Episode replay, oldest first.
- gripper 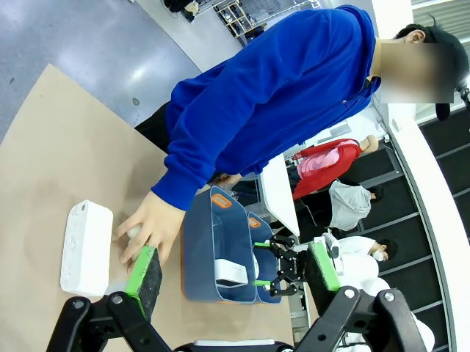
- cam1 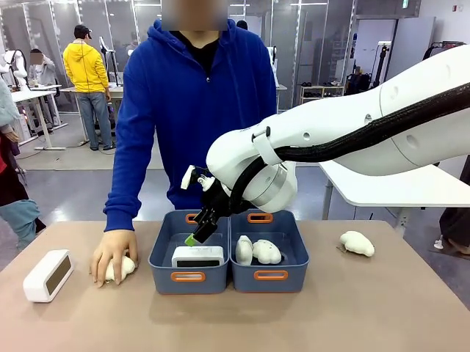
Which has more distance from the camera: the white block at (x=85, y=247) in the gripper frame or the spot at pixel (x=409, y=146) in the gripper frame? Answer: For the spot at pixel (x=409, y=146) in the gripper frame versus the white block at (x=85, y=247) in the gripper frame, the deeper object is the spot at pixel (x=409, y=146) in the gripper frame.
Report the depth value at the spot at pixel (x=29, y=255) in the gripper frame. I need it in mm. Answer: The spot at pixel (x=29, y=255) in the gripper frame is at a depth of 286 millimeters.
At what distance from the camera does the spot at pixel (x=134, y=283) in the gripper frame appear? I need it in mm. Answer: The spot at pixel (x=134, y=283) in the gripper frame appears at a camera distance of 109 millimeters.
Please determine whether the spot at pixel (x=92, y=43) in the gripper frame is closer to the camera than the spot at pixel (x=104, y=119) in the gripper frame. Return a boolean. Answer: false
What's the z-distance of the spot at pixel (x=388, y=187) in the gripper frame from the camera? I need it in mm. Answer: The distance between the camera and the spot at pixel (x=388, y=187) in the gripper frame comes out to 3829 millimeters.
